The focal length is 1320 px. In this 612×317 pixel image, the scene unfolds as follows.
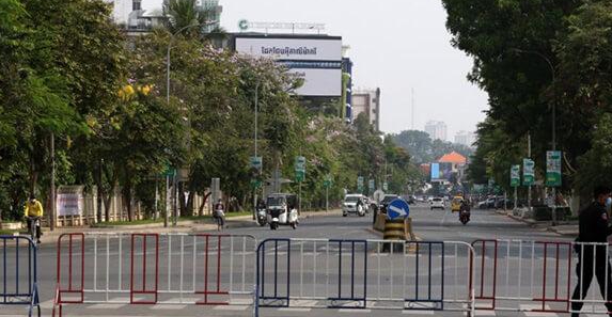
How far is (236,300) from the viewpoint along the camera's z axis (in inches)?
773

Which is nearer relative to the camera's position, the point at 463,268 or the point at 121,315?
the point at 121,315

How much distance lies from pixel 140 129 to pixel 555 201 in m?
25.8

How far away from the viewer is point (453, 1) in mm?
64071

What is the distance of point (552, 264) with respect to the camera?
97.8 feet

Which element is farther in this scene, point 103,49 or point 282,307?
point 103,49

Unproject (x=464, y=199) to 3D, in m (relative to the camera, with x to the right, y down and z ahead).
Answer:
(8.99, 2.31, 74.87)

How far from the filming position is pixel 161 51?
74.2 meters

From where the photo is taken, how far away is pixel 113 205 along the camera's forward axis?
7599 cm

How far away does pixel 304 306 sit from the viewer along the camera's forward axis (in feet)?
57.7

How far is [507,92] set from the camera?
212ft

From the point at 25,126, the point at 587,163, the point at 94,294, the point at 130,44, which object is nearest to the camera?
the point at 94,294

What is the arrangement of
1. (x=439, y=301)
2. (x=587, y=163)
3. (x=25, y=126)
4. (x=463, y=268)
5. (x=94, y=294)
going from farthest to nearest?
(x=587, y=163), (x=25, y=126), (x=463, y=268), (x=94, y=294), (x=439, y=301)

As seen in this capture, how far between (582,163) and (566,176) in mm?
12625

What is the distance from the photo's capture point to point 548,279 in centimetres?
2469

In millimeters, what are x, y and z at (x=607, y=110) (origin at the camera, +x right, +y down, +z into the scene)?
(13917, -2221, 60807)

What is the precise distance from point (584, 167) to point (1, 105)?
29.3 m

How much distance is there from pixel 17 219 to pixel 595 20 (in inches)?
1081

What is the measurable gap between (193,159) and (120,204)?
1060 cm

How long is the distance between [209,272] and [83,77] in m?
24.1

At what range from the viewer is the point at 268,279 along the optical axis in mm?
24194

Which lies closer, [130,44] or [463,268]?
[463,268]

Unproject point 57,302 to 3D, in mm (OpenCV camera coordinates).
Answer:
(-3105, 1799, 16445)
